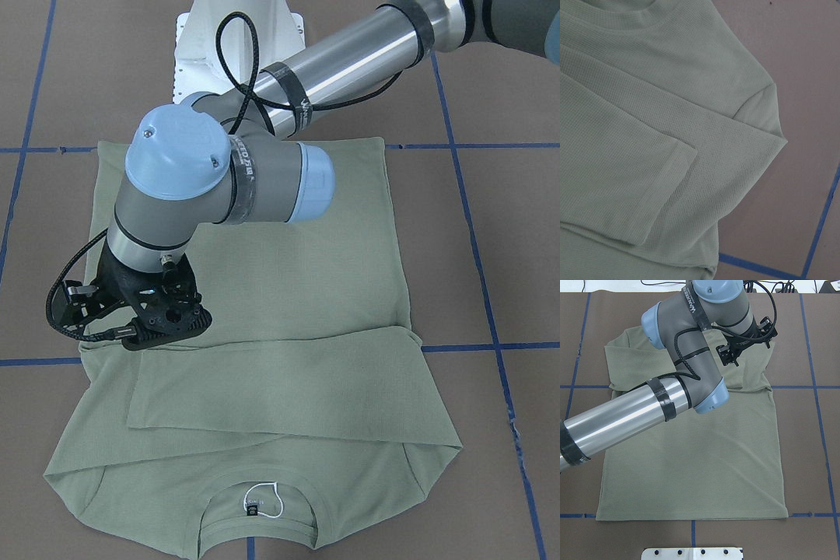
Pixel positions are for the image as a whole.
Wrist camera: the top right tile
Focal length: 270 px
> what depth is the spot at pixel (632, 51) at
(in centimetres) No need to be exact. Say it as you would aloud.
twenty-nine centimetres
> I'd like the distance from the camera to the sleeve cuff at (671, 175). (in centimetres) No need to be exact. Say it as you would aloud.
thirty centimetres
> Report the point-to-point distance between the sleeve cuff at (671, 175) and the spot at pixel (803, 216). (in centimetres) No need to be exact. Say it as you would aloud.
twenty centimetres
